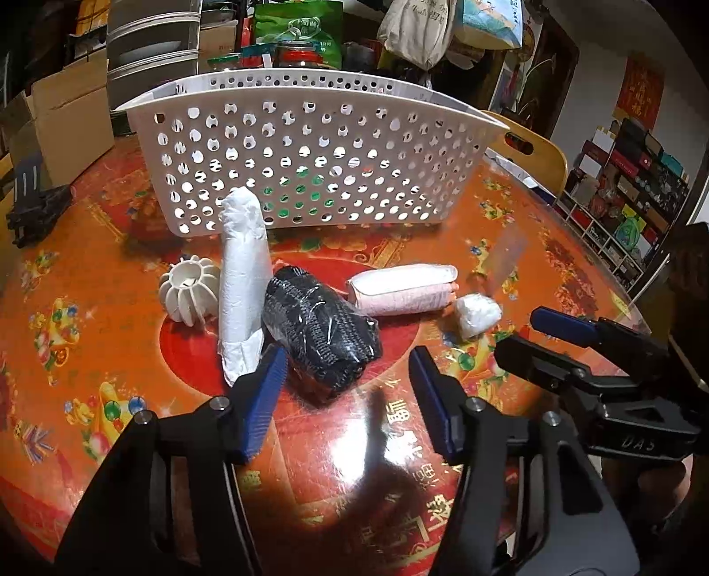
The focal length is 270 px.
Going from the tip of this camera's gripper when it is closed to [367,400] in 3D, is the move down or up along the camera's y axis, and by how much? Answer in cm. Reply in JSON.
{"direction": "down", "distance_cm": 3.4}

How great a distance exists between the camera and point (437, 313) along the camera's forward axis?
19.4cm

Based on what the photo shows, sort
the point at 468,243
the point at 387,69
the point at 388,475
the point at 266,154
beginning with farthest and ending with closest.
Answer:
the point at 387,69 → the point at 468,243 → the point at 266,154 → the point at 388,475

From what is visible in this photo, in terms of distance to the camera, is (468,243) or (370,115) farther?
(468,243)

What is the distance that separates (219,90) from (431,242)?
0.22 meters

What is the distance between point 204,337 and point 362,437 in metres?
0.11

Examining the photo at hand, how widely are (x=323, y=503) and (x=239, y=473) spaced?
44 millimetres

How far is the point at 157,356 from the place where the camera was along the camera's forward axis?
134 mm

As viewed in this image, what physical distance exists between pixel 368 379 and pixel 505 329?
0.12 meters

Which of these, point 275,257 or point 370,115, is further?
point 275,257

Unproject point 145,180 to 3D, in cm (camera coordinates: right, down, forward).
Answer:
(-26.4, -12.9, 26.7)

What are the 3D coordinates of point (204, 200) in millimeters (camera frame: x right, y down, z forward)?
(-101, -56, 169)

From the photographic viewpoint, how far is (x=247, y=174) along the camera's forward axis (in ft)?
0.53

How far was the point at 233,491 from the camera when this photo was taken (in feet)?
0.14

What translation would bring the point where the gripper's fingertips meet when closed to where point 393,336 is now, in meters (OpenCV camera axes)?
(0.031, 0.003, 0.044)

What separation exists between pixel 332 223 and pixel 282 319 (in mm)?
115

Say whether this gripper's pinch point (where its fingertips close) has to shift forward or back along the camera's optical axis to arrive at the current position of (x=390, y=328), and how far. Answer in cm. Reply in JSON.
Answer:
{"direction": "forward", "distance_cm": 4.8}

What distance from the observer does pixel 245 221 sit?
0.12 meters

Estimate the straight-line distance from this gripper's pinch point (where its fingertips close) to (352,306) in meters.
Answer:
0.02

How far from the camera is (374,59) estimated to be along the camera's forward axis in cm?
94.5

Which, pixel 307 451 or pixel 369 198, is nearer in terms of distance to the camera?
pixel 307 451

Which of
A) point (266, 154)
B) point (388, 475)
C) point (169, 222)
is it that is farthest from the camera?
point (169, 222)

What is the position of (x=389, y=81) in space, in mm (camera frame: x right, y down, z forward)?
(57, -268, 295)

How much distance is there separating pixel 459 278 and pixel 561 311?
0.13 meters

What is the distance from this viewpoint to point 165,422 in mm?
64

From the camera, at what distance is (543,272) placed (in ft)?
0.84

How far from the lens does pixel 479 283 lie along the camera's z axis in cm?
22.4
